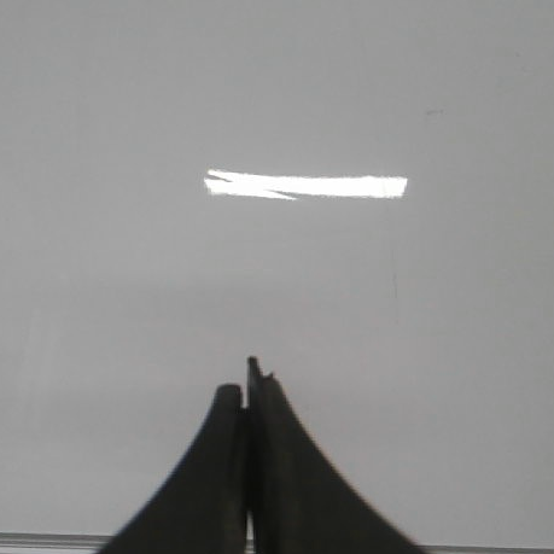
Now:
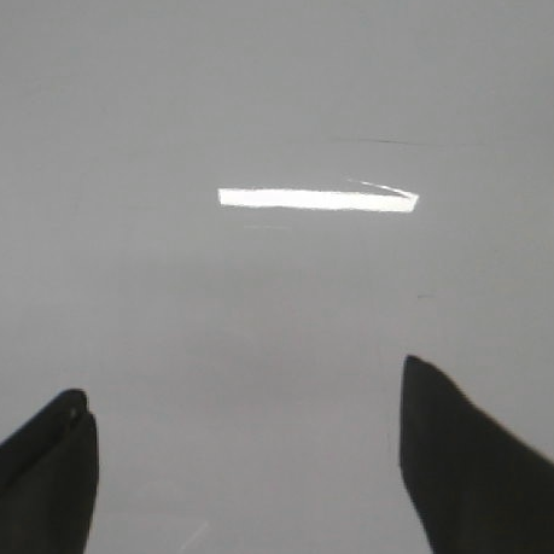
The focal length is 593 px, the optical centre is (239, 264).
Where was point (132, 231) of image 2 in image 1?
[89, 46]
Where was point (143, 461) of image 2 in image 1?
[109, 321]
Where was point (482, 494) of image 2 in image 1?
on the gripper
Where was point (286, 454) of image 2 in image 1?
[276, 307]
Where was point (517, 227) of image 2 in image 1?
[541, 29]
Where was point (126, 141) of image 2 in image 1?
out of view
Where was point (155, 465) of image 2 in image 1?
[123, 325]
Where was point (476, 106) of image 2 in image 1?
out of view
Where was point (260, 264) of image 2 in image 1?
[242, 83]
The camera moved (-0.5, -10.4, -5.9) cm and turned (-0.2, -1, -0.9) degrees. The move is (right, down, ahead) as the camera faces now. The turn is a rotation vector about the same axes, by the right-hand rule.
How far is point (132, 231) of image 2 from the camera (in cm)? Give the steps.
Match in image 1: (89, 46)
Lens distortion: small
With the camera's turn undone = (89, 46) rotated by (0.2, 1, 0.9) degrees = (103, 42)
Parallax in y = 42 - 231 = -189 px
Pixels from centre = 42 - 264 = -222 px
Depth = (focal length × move down - pixels from centre × move ahead) / parallax = (593 × (-10.4) - (-222) × (-5.9)) / (-189) = (-6167.2 - 1309.8) / (-189) = -7477 / (-189) = 39.6 cm
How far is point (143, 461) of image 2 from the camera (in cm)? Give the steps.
Match in image 1: (109, 321)
Lens distortion: small
With the camera's turn undone = (109, 321) rotated by (0.2, 1, 0.9) degrees = (119, 317)
Parallax in y = 317 - 461 = -144 px
Pixels from centre = 317 - 264 = 53 px
Depth = (focal length × move down - pixels from centre × move ahead) / parallax = (593 × (-10.4) - 53 × (-5.9)) / (-144) = (-6167.2 - (-312.7)) / (-144) = -5854.5 / (-144) = 40.7 cm
